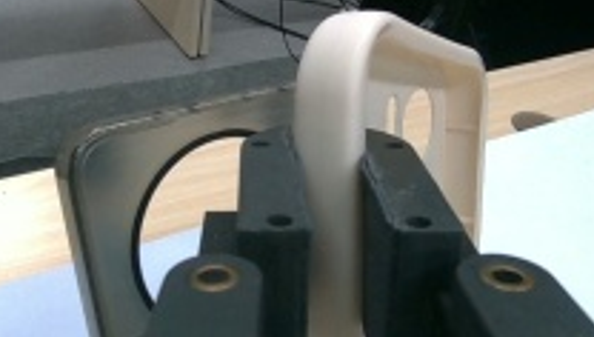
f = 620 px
Say the depth of point [261, 52]. 186.3 cm
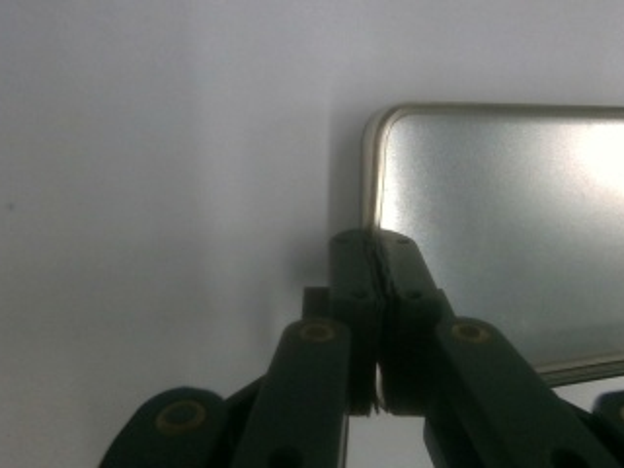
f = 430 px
Say the depth of point [437, 168]. 9.6 cm
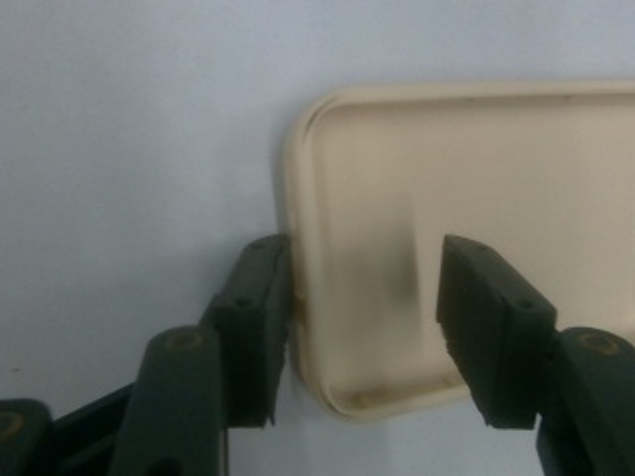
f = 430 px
Say the depth of point [493, 123]. 12.1 cm
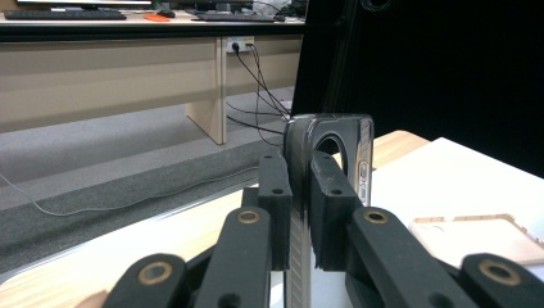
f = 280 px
Say the depth of point [357, 164]. 12.7 cm
